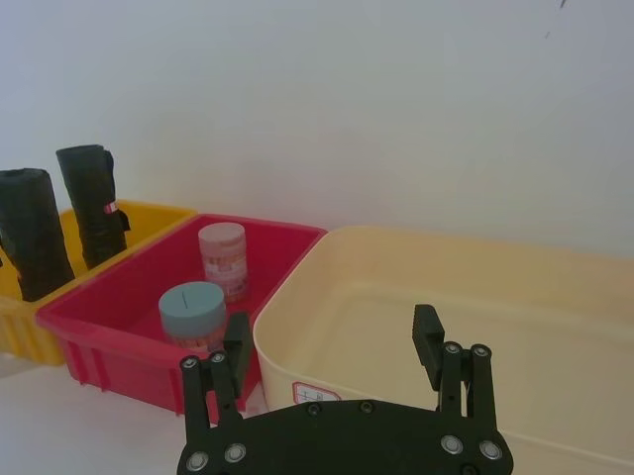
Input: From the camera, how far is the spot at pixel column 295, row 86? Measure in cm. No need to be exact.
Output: Its depth is about 46 cm.
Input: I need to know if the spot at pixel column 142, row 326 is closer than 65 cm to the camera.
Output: yep
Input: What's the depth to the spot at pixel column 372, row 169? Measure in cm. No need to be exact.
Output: That's 47 cm.
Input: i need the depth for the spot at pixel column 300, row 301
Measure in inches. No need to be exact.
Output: It's about 14 in away.
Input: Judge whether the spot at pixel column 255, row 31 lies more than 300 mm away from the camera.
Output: yep
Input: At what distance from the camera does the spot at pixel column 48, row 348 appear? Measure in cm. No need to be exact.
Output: Approximately 34 cm.
